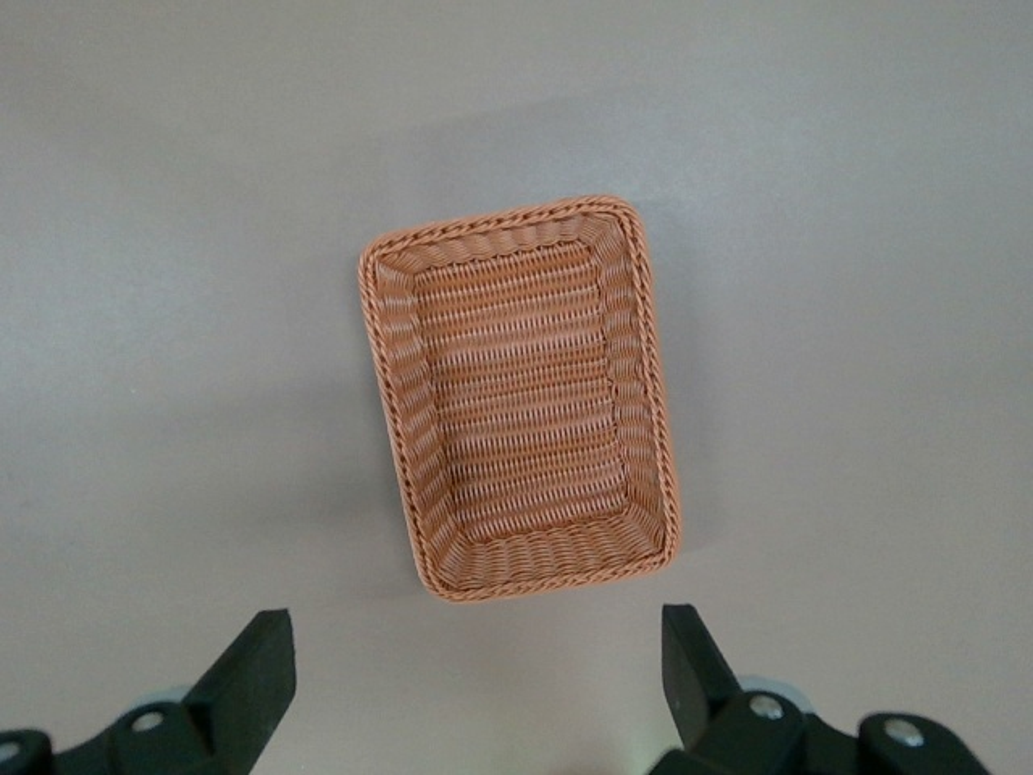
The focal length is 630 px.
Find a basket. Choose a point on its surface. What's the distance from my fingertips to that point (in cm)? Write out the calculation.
Where the fingertips would meet: pixel (479, 617), depth ≈ 16.4 cm
Basket: pixel (510, 323), depth ≈ 59.2 cm
Ahead = object depth - fingertip depth = 59.2 - 16.4 = 42.8 cm
Right of the fingertips ≈ 0.2 cm
Down from the fingertips ≈ -12.2 cm
Straight-line distance = sqrt(ahead^2 + right^2 + down^2) = sqrt(42.8^2 + 0.2^2 + (-12.2)^2) = 44.5 cm
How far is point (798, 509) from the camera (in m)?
0.621
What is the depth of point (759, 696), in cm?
10.8
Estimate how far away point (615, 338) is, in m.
0.580
